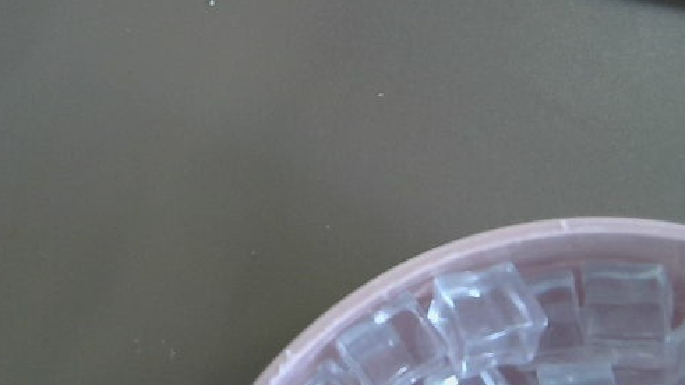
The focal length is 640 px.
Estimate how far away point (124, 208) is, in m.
0.245
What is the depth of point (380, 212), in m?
0.243
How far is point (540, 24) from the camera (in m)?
0.249
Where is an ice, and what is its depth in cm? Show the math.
Position in the image: (490, 321)
Endpoints: (436, 328), (540, 308)
Span in pixels = √((540 − 436)² + (328 − 308)²) = 106 px
Actual span ≈ 3.1 cm
Distance from the camera = focal length × actual span / span in pixels = 640 × 3.1 / 106 = 18.7 cm
